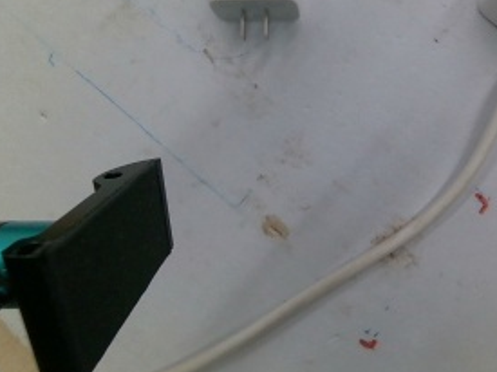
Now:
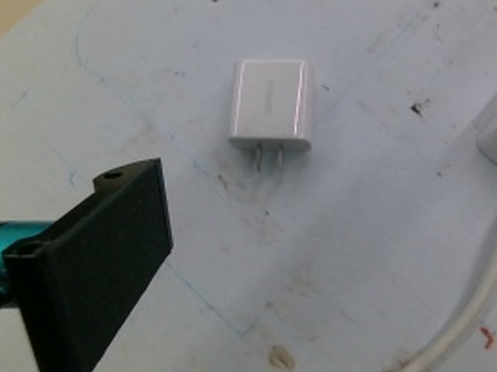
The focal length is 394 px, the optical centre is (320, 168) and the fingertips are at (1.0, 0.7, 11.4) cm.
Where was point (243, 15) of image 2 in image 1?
out of view
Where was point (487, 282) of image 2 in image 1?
[483, 147]
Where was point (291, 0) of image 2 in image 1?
out of view
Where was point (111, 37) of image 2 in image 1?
out of view
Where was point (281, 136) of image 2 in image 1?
out of view
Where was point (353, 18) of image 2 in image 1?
out of view
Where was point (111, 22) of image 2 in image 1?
out of view
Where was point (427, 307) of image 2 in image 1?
[422, 175]
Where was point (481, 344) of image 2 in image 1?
[475, 209]
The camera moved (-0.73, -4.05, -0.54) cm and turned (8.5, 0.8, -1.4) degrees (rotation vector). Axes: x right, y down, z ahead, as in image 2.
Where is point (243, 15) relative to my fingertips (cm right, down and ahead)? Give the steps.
Same point in image 1: out of view, so can't triangulate
Depth by eye ≈ 26.4 cm
Right of the camera = (x - centre x) × depth / focal length = (243 - 320) × 26.4 / 394 = -5.2 cm
Down from the camera = (y - centre y) × depth / focal length = (15 - 168) × 26.4 / 394 = -10.3 cm
From the fingertips = (right, down, depth) - fingertips = (-5.2, -10.3, 26.4) - (1.0, 0.7, 11.4) = (-6.2, -11.0, 15.0) cm
Between the fingers? no
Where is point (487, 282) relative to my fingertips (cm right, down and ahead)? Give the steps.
Same point in image 1: (483, 147)
Lens distortion: small
Without the rotation = (483, 147) rotated by (-8.5, -0.8, 1.4) degrees = (477, 209)
Shift in y = 209 - 282 = -73 px
Pixels from centre = 209 - 168 = 41 px
Depth = (focal length × move down - pixels from centre × move ahead) / shift = (394 × (-4.05) - 41 × (-0.54)) / (-73) = (-1595.7 - (-22.14)) / (-73) = -1573.56 / (-73) = 21.6 cm
Right of the camera = (x - centre x) × depth / focal length = (487 - 320) × 21.6 / 394 = 9.2 cm
Down from the camera = (y - centre y) × depth / focal length = (282 - 168) × 21.6 / 394 = 6.2 cm
From the fingertips = (right, down, depth) - fingertips = (9.2, 6.2, 21.6) - (1.0, 0.7, 11.4) = (8.2, 5.5, 10.2) cm
Between the fingers? no
